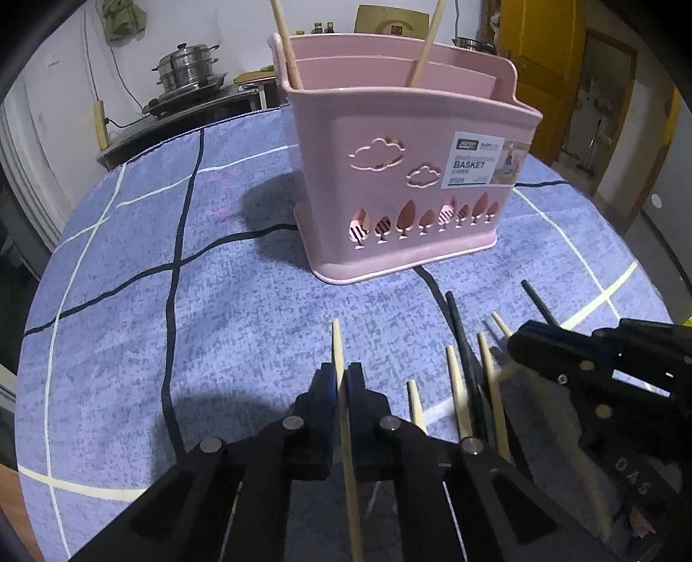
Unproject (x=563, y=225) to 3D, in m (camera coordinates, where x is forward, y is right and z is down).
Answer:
(0.197, 0.229, -0.080)

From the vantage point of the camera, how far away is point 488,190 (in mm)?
136

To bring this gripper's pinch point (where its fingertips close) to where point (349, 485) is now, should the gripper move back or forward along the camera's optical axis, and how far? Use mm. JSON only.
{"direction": "back", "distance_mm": 33}

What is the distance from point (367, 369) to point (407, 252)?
7.7 cm

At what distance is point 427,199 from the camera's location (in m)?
0.13

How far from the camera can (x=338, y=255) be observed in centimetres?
14.9

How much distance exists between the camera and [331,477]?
100mm

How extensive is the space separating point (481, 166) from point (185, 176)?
0.31 meters

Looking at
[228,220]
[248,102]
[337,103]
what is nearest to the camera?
[337,103]

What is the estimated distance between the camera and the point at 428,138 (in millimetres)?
98

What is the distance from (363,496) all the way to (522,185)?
1.085 ft

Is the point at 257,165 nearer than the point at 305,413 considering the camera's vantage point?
No

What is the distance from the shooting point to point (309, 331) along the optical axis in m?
0.14

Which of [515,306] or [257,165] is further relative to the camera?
[257,165]

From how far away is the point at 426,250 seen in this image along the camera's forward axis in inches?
6.45

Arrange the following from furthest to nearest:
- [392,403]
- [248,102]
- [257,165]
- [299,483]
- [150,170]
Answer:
[248,102] > [150,170] > [257,165] > [392,403] > [299,483]

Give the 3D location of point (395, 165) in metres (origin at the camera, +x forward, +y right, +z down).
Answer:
(0.108, 0.024, -0.062)

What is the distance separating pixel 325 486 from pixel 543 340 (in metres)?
0.12

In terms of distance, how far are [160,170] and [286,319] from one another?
12.70 inches

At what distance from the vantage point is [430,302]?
0.490 feet

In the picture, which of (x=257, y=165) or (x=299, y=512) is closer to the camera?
(x=299, y=512)

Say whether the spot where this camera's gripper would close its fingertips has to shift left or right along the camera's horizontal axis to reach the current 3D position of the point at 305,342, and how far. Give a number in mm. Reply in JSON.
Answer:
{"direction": "left", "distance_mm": 19}

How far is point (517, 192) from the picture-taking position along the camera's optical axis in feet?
0.74

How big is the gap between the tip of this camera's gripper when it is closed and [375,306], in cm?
4.1

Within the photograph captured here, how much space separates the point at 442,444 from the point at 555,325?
0.14 metres

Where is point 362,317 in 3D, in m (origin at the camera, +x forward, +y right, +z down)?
(0.144, 0.011, 0.008)

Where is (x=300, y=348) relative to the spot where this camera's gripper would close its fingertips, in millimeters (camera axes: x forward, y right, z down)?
(4, -22, -11)
